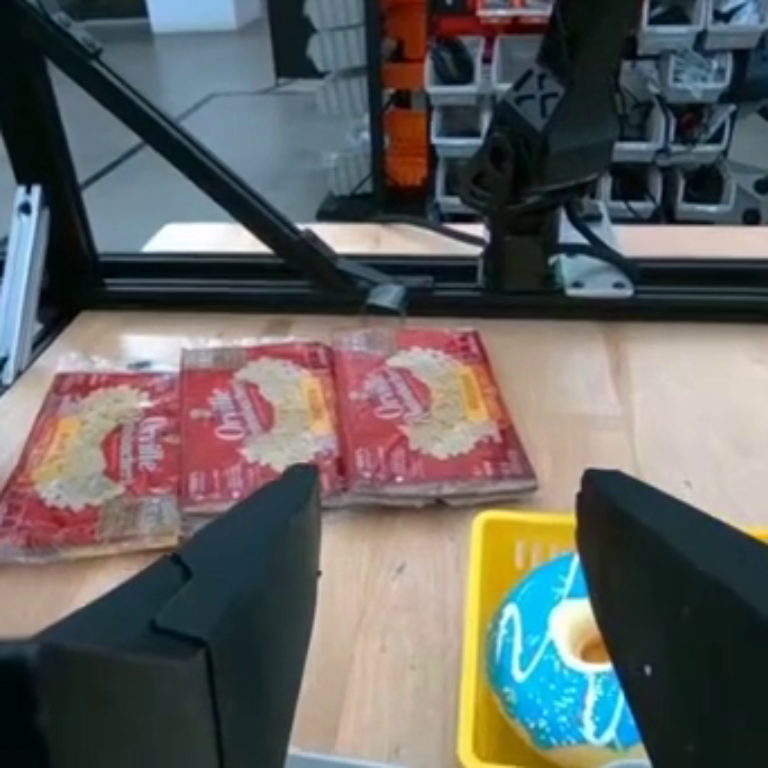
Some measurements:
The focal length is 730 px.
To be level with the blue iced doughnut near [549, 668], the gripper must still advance 0.097 meters.
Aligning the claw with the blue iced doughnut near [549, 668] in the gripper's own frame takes 0.047 meters to the right and 0.125 meters down.
